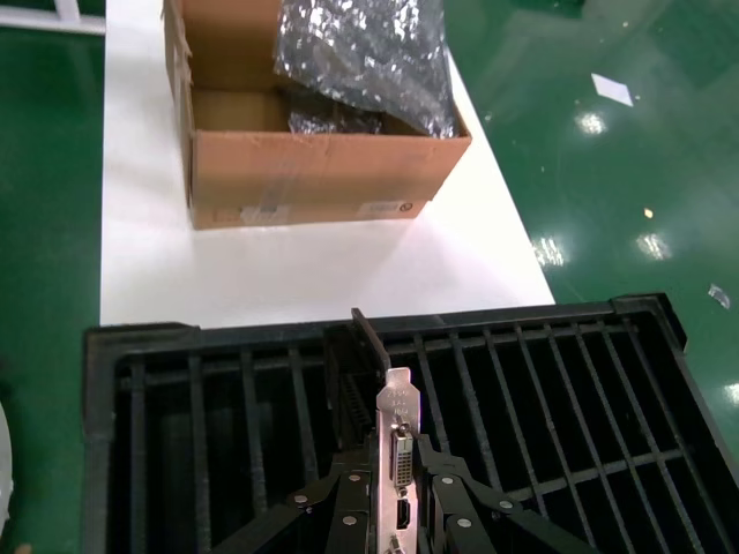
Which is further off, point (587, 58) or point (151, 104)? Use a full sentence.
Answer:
Of the two, point (587, 58) and point (151, 104), the farther is point (587, 58).
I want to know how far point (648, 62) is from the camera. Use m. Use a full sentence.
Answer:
Point (648, 62) sits 2.84 meters from the camera.
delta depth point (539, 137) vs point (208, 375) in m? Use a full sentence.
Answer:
The offset in depth of point (539, 137) relative to point (208, 375) is 1.75 meters.
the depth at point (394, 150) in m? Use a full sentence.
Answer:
The depth of point (394, 150) is 0.50 meters.
